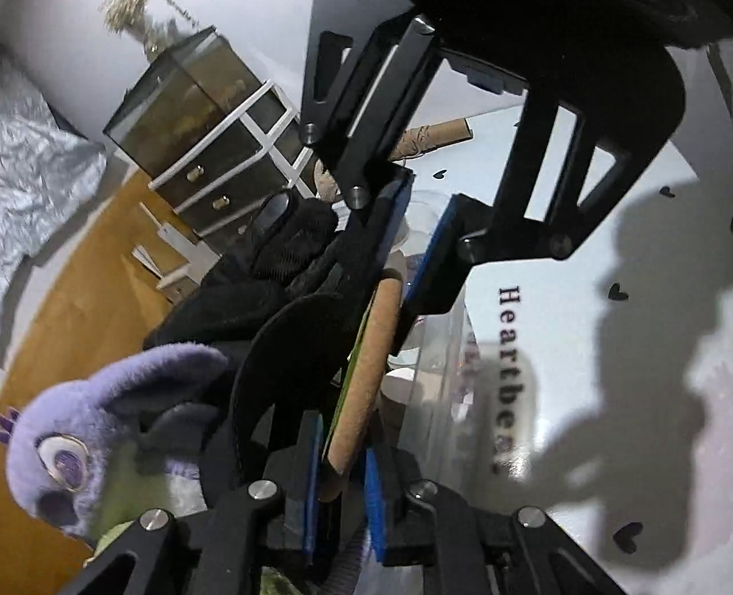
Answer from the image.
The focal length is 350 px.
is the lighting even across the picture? no, there's a big dark shadow on the right side and bright glare on the white surface.
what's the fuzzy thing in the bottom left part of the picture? a purple stuffed toy
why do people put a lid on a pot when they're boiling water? it traps the heat so the water boils faster.
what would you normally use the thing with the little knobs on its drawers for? storing small items
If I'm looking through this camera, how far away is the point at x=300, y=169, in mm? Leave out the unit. 707
